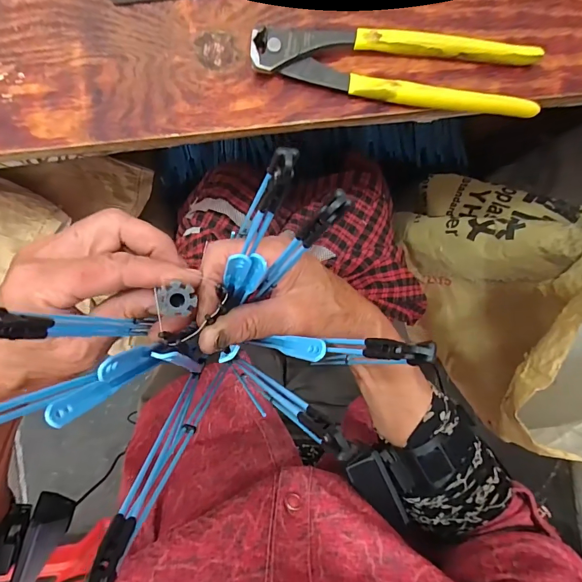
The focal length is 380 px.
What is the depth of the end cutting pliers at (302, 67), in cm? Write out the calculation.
Opposite edges: (251, 30), (533, 63)
Real size parallel to the image plane ≈ 20.0 cm
Size in pixels = √((533 − 251)² + (63 − 30)²) = 284 px
Distance from the camera = focal length × real size ÷ size in pixels = 380 × 20.0 ÷ 284 = 26.8 cm
